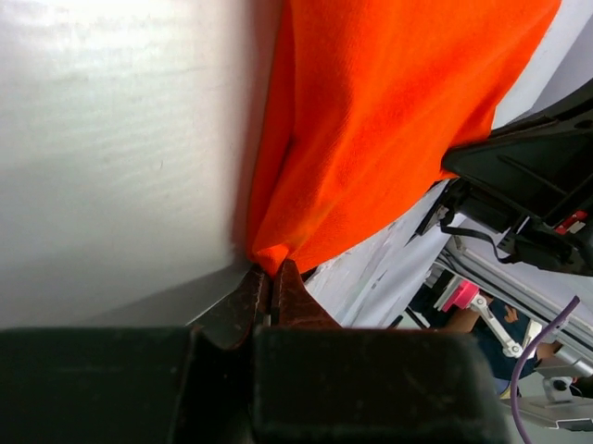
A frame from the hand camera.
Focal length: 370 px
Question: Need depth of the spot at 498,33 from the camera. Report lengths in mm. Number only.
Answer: 162

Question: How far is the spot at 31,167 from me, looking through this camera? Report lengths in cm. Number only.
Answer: 6.2

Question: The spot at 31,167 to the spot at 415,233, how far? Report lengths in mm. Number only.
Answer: 401

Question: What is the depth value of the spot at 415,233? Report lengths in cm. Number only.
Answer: 41.5

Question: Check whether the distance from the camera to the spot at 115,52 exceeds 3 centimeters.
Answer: yes

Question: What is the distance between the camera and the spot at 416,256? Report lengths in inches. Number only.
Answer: 21.5

